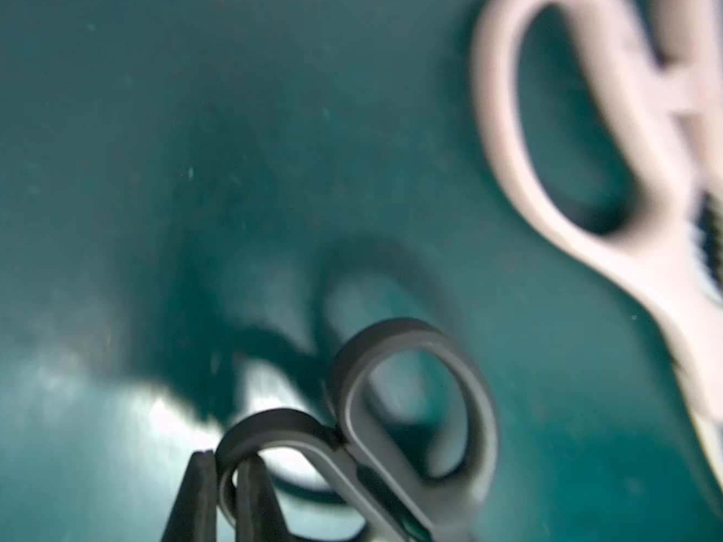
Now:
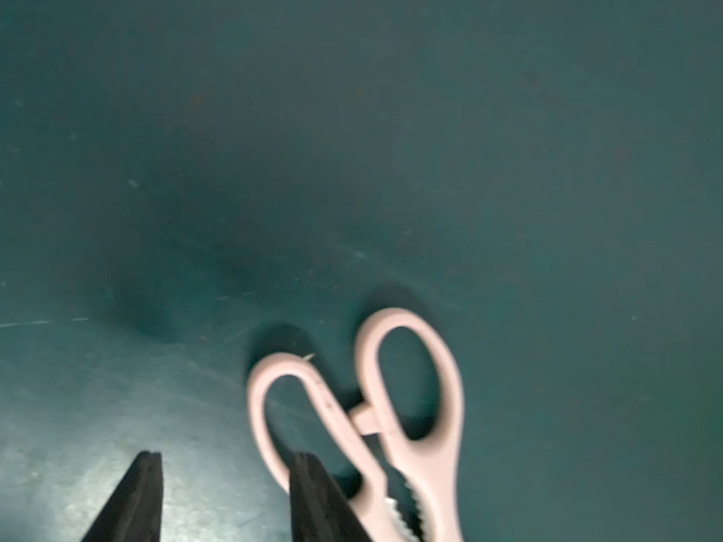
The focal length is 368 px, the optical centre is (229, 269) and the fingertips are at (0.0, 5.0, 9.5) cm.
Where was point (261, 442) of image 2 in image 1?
[514, 152]
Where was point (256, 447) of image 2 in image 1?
[506, 163]
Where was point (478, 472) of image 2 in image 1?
out of view
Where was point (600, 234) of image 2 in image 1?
out of view
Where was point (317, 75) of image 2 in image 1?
out of view
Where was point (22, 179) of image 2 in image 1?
out of view
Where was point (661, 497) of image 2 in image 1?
out of view
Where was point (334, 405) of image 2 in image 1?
[638, 48]
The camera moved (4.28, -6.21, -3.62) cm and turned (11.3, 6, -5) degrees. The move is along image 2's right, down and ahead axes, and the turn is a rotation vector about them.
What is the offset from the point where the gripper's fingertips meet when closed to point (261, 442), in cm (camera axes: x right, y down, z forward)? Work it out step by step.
Same point in image 1: (514, 152)
Lens distortion: small
Without the rotation = (514, 152) rotated by (-11.3, -6, 5) degrees = (454, 254)
Shift in x = 454 - 261 = 193 px
Pixels from centre = 454 - 229 = 225 px
Depth = (focal length * move right - pixels from centre * move ahead) / shift = (368 * 4.28 - 225 * (-3.62)) / 193 = (1575.04 - (-814.5)) / 193 = 2389.54 / 193 = 12.4 cm
Right of the camera ~ 1.1 cm
Down from the camera ~ 5.5 cm
From the fingertips = (right, down, depth) - fingertips = (1.1, 5.5, 12.4) - (0.0, 5.0, 9.5) = (1.1, 0.5, 2.9) cm
Would the fingertips close on that exact spot? no
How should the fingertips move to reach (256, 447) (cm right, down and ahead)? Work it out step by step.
Same point in image 1: (506, 163)
Lens distortion: small, but non-square pixels can throw off triangulation
Estimated depth ~ 13.2 cm
Right of the camera ~ 1.0 cm
Down from the camera ~ 6.0 cm
From the fingertips = (right, down, depth) - fingertips = (1.0, 6.0, 13.2) - (0.0, 5.0, 9.5) = (1.0, 1.0, 3.7) cm
Would the fingertips close on that exact spot? no
